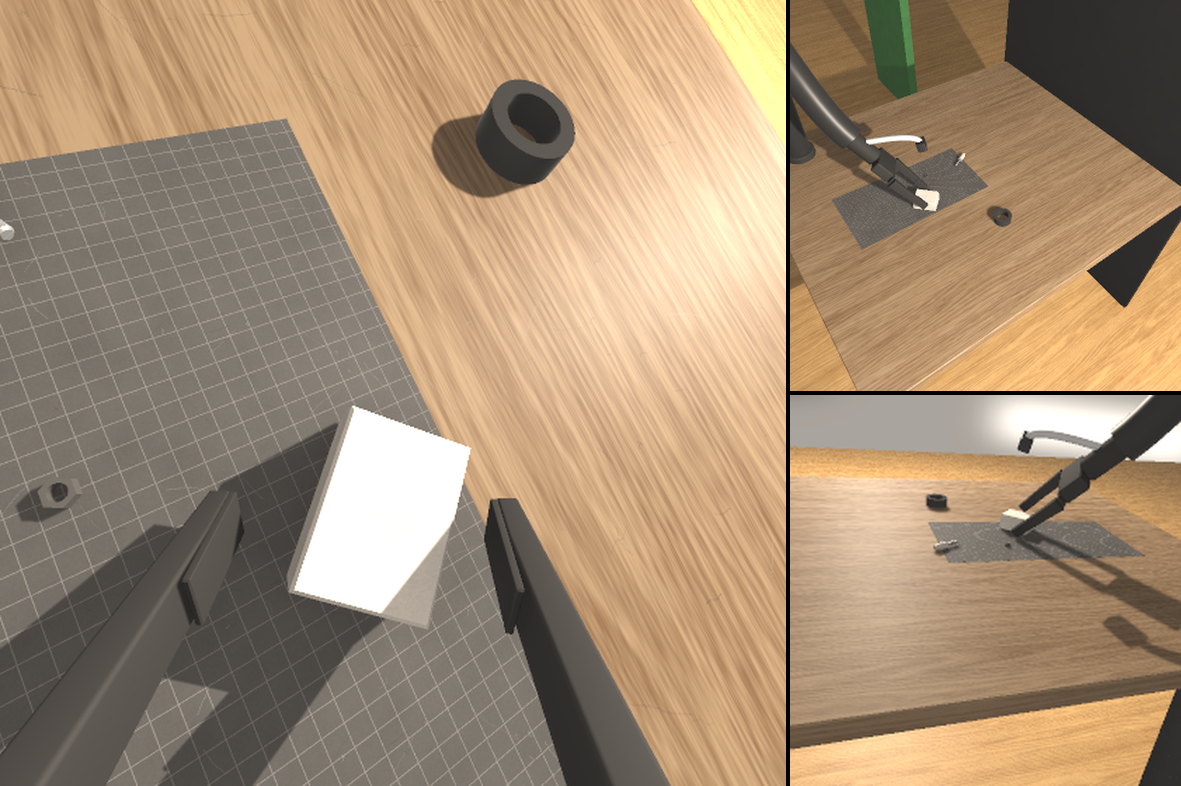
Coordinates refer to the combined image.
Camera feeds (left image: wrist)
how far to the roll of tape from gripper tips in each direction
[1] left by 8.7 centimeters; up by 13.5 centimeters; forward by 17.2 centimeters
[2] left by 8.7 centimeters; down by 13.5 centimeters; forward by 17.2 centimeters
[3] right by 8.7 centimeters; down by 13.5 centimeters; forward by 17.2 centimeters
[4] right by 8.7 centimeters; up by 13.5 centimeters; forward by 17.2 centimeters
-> [4] right by 8.7 centimeters; up by 13.5 centimeters; forward by 17.2 centimeters
